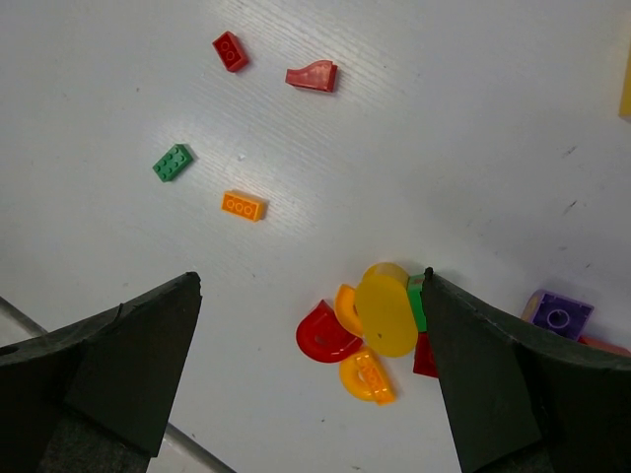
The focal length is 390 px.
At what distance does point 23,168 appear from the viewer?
0.374 meters

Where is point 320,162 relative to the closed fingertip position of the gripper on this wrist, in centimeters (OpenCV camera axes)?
(0.3, -7.3, 14.6)

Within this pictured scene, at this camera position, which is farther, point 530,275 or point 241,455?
point 241,455

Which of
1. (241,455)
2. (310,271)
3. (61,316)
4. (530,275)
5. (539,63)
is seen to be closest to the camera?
(539,63)

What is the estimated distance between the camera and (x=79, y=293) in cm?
38.9

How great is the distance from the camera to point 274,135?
300 mm

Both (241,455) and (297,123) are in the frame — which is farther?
(241,455)

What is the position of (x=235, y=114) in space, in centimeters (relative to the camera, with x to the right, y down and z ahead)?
(-7.0, -9.4, 30.5)

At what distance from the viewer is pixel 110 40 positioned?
0.320 m

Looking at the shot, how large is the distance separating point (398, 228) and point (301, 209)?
0.077 metres

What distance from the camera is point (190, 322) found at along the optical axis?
0.141 m

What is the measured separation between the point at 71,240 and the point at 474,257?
370 millimetres

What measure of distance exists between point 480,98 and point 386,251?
12.5 cm

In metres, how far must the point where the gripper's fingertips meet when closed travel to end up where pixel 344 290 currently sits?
0.162

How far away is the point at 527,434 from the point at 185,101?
32.0cm

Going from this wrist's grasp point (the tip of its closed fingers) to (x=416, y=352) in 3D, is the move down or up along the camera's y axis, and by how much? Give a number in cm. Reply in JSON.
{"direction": "down", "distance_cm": 6.5}

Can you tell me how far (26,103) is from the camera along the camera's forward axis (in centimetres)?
35.7

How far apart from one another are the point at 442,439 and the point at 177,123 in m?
0.341

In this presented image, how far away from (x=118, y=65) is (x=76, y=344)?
1.041ft

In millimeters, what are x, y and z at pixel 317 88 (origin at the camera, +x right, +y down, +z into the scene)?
(-4, -102, 270)

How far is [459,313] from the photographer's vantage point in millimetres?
107

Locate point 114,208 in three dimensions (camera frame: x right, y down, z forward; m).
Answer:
(-0.192, -0.024, 0.355)

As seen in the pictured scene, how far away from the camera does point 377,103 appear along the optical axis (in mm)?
276

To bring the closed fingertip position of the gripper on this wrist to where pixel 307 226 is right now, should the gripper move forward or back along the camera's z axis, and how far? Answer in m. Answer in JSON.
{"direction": "forward", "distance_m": 0.160}

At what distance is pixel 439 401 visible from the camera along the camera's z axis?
31.1 centimetres

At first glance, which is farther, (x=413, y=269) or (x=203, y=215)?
(x=203, y=215)

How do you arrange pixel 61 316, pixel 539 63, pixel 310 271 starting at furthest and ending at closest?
pixel 61 316
pixel 310 271
pixel 539 63
